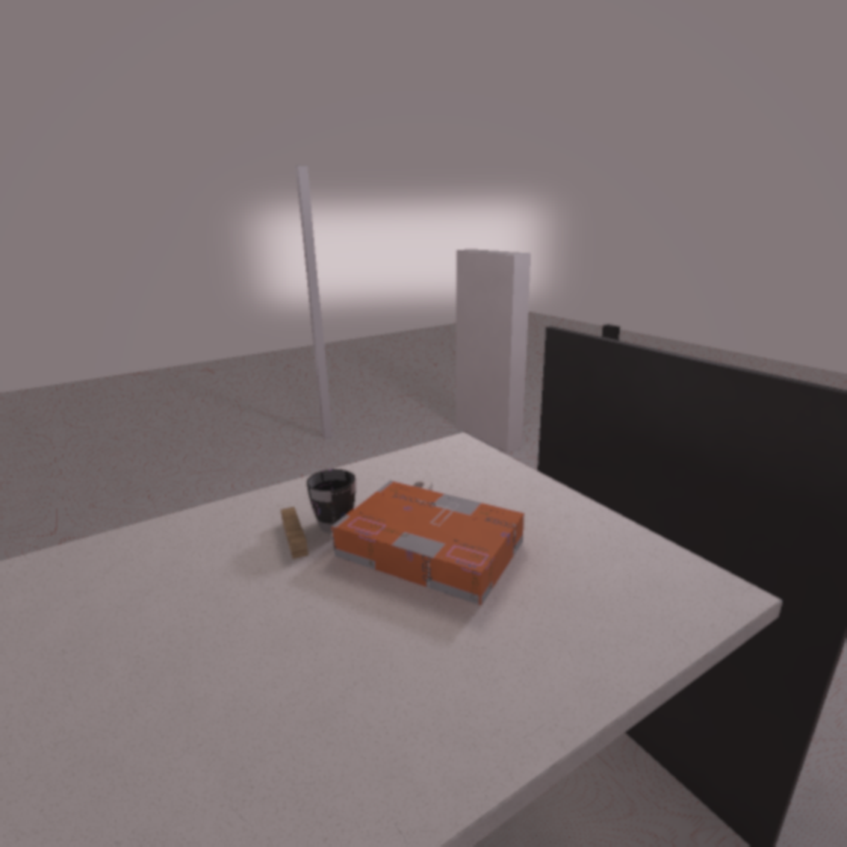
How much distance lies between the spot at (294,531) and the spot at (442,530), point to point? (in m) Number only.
0.235
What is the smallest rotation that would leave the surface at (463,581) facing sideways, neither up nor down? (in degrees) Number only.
0
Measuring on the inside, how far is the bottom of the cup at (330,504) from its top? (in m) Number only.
0.080
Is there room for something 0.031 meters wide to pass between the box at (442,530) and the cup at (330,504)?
No.
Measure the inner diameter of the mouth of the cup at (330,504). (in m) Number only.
0.072
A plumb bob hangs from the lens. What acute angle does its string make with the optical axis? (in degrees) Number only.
68
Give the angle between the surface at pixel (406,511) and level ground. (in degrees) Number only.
0
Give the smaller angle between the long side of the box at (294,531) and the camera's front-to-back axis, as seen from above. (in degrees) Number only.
21
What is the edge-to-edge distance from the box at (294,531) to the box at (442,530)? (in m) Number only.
0.040
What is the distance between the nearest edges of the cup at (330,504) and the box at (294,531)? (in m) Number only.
0.025
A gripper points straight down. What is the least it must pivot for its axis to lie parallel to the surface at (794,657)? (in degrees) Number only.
0
